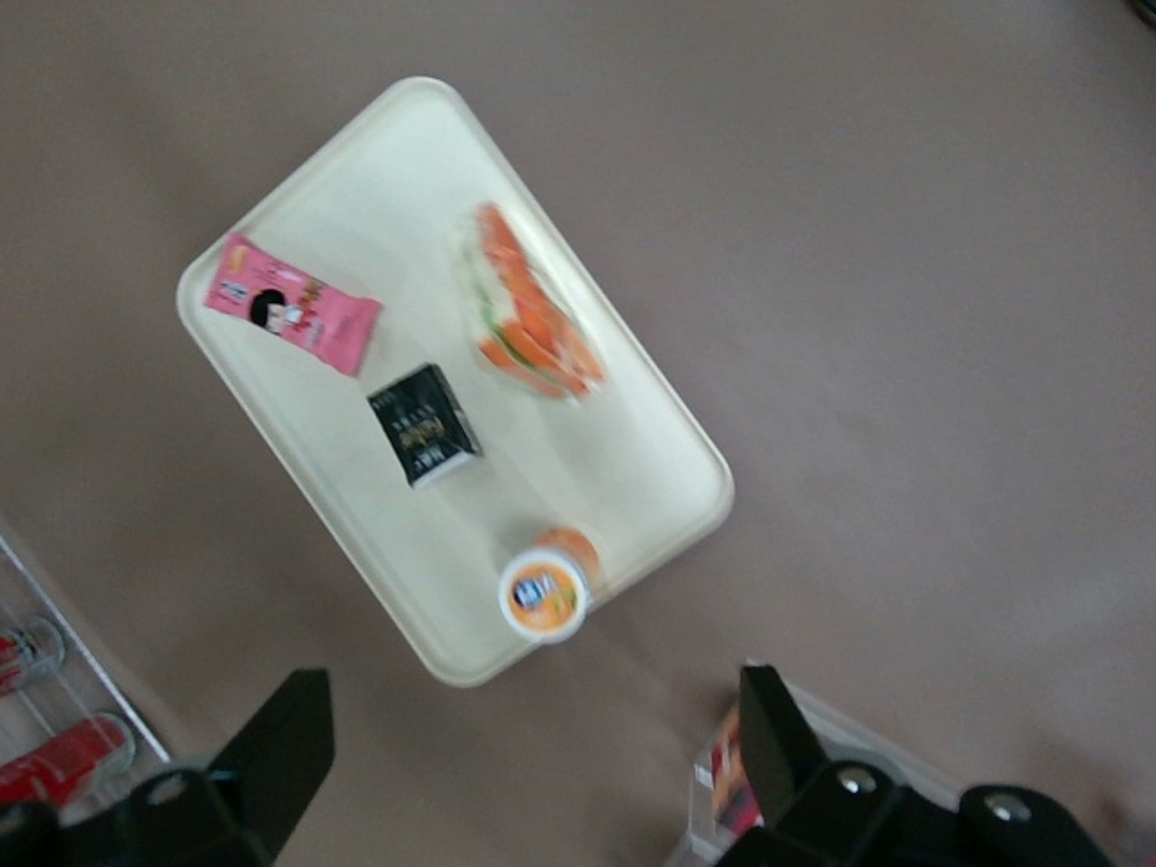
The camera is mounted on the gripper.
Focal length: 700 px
Input: will need to grip the small black packet, how wide is it
Answer in m.
Output: 0.05
Input: the depth at the tray at [620, 465]? Answer in m.
Output: 0.50
Input: How far does the small black packet lie from the point of view of this shot? Answer in m.
Output: 0.48
